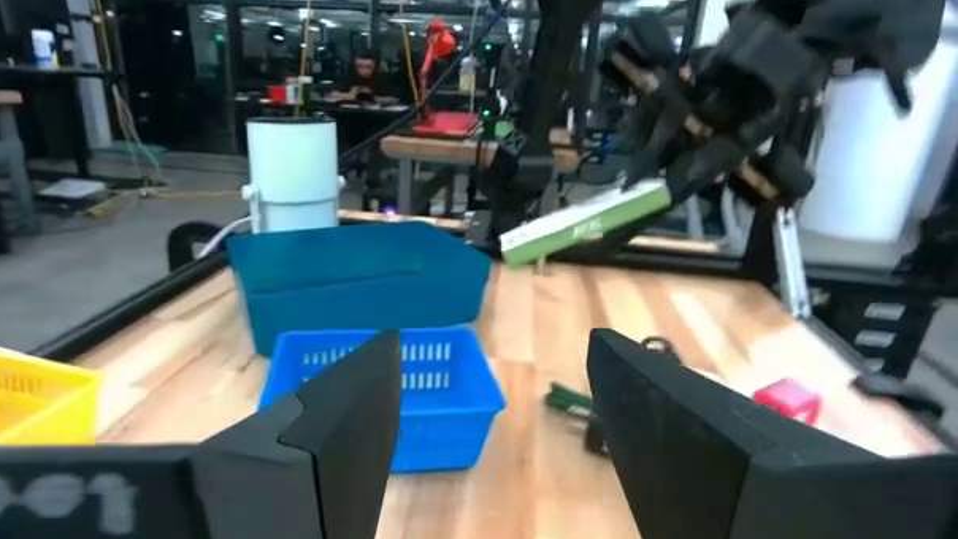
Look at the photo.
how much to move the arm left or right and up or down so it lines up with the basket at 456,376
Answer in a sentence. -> Move 9 mm left and 176 mm down.
